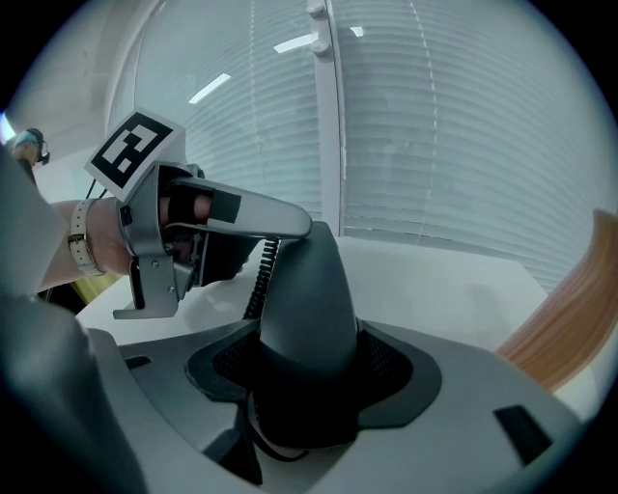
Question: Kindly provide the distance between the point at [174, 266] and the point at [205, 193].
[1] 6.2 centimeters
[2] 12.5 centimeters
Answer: 1

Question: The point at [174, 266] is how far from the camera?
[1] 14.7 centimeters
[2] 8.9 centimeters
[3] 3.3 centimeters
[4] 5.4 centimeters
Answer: 2

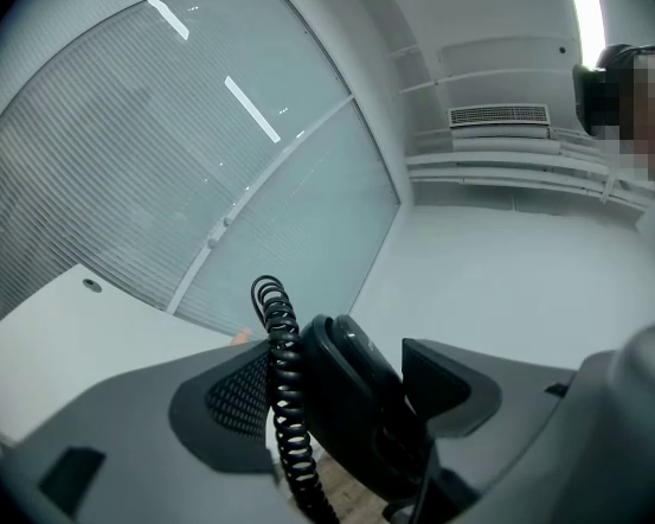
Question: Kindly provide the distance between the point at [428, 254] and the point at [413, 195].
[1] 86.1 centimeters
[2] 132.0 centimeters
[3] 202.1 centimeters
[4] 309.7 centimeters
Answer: 1

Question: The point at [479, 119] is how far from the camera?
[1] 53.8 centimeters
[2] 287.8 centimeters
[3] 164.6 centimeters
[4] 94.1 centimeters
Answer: 4

